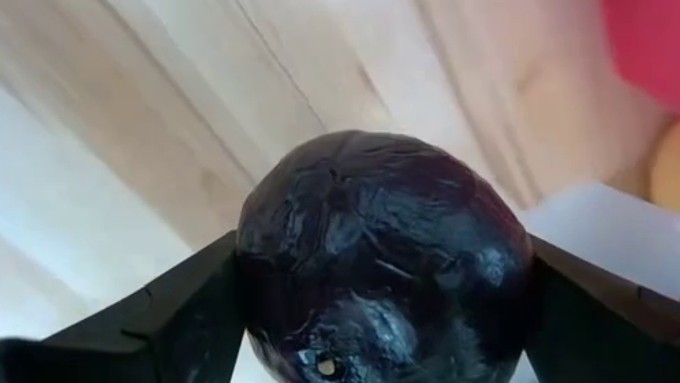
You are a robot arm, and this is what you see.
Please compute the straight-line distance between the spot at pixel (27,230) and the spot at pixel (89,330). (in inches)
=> My estimate is 4.2 inches.
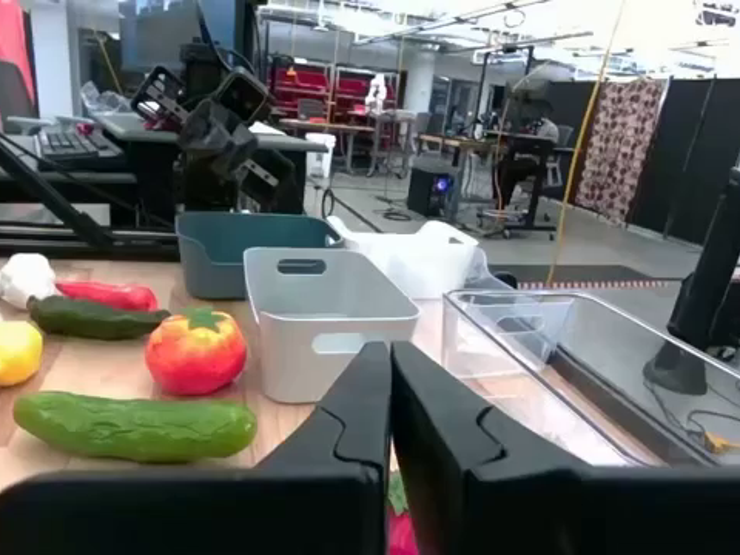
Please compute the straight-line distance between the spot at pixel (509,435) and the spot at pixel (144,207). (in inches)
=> My estimate is 44.6 inches.
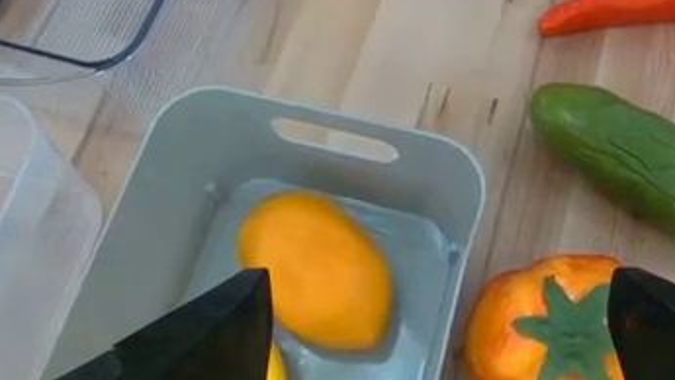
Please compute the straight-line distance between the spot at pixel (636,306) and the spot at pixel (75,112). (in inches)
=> My estimate is 13.4 inches.
